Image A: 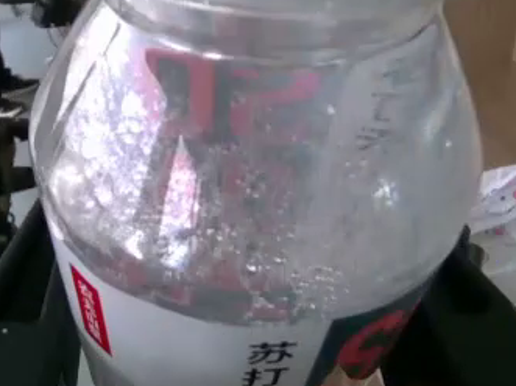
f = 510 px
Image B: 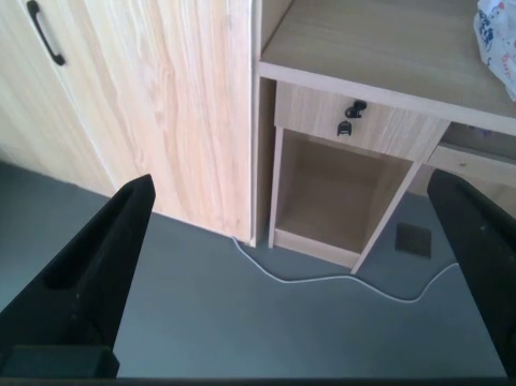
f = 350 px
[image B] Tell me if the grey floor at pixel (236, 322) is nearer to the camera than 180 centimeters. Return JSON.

{"answer": true}

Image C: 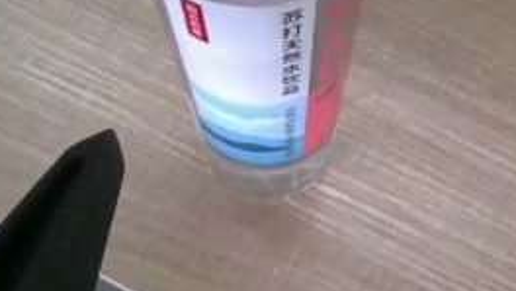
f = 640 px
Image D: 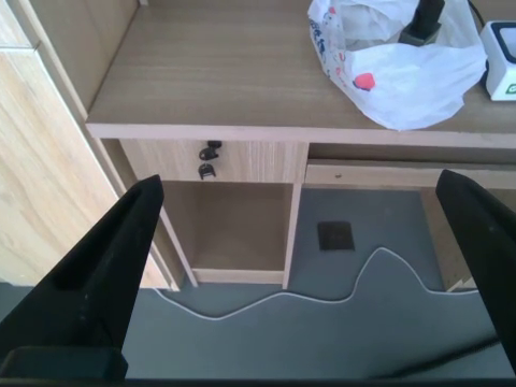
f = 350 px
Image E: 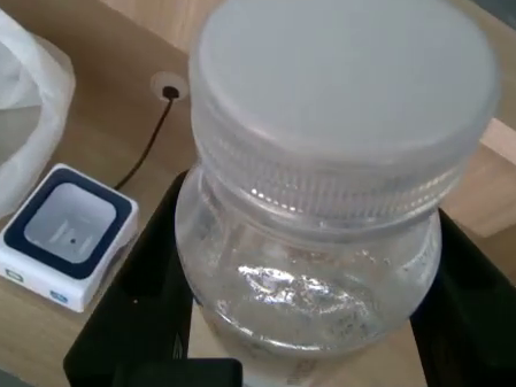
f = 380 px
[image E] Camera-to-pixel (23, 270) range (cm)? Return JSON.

{"answer_cm": 33.9}

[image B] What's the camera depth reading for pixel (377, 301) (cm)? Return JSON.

{"answer_cm": 105.6}

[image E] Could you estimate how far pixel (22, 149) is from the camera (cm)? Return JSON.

{"answer_cm": 36.7}

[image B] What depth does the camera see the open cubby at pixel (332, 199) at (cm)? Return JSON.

{"answer_cm": 110.8}

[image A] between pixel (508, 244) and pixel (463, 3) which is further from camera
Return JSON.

{"answer": "pixel (463, 3)"}

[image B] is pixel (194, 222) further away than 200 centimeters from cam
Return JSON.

{"answer": false}

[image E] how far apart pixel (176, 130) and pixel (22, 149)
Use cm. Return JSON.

{"answer_cm": 21.3}

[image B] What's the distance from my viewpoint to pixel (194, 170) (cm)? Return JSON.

{"answer_cm": 86.8}

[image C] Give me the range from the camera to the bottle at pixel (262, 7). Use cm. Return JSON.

{"answer_cm": 13.6}

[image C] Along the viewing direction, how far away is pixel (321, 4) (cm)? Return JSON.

{"answer_cm": 14.2}

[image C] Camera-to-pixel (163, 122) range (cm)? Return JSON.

{"answer_cm": 29.6}

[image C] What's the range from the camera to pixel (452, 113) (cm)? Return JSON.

{"answer_cm": 29.3}

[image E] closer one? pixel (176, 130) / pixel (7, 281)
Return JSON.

{"answer": "pixel (7, 281)"}

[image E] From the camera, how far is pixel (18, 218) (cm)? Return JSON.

{"answer_cm": 34.5}

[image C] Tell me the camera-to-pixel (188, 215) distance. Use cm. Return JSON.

{"answer_cm": 28.0}

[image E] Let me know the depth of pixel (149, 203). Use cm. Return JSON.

{"answer_cm": 46.5}

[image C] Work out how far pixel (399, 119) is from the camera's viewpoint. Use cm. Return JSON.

{"answer_cm": 29.3}

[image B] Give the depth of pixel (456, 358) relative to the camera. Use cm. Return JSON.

{"answer_cm": 96.9}

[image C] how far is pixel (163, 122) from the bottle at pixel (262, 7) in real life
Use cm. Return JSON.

{"answer_cm": 16.7}

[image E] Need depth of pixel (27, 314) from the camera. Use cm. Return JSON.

{"answer_cm": 36.7}

